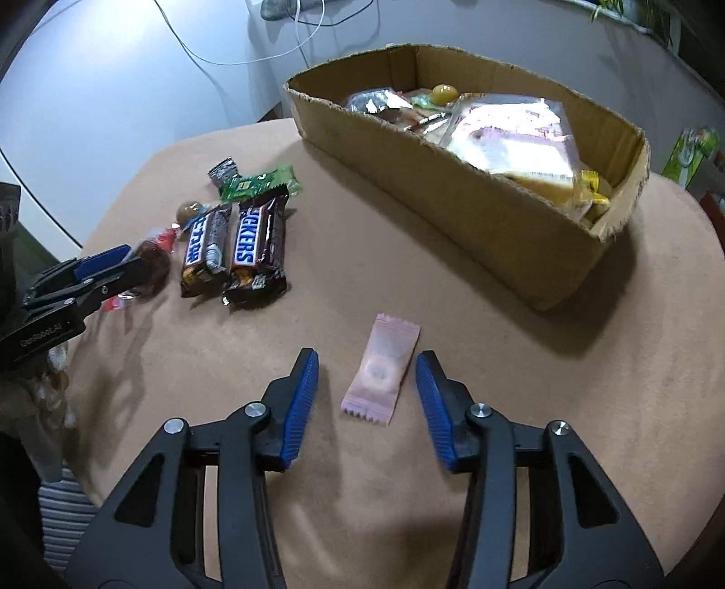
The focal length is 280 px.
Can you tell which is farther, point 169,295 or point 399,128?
point 169,295

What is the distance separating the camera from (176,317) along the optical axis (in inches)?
6.19

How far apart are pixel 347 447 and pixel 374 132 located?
14.9cm

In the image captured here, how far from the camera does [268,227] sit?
160 millimetres

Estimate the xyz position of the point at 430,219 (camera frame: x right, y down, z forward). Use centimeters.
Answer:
(3.9, -3.9, 15.7)

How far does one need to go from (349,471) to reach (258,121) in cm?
75.8

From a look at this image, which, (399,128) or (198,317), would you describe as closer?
(399,128)

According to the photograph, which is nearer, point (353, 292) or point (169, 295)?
point (353, 292)

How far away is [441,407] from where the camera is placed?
0.080m

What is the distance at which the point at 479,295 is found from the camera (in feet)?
0.444

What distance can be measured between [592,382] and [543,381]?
3.2 cm

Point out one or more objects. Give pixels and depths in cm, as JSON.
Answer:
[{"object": "box", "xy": [476, 217], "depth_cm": 11.5}, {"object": "small sachet", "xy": [382, 369], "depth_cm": 12.1}]

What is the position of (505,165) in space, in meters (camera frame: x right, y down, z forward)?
(0.075, -0.064, 0.125)

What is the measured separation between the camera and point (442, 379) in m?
0.093

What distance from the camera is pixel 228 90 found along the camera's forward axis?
460 mm

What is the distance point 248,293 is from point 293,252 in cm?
3.8

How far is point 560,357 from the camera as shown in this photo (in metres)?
0.111

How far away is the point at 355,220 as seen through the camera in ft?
0.568
